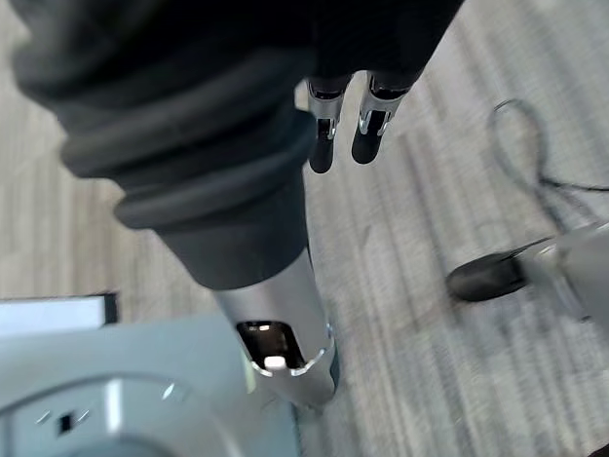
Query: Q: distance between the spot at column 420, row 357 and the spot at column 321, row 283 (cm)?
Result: 21.6 cm
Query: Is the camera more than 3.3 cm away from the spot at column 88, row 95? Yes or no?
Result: yes
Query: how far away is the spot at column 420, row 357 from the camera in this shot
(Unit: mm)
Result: 524 mm
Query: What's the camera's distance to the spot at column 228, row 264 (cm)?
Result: 6.5 cm
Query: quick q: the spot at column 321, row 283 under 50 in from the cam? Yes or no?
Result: yes
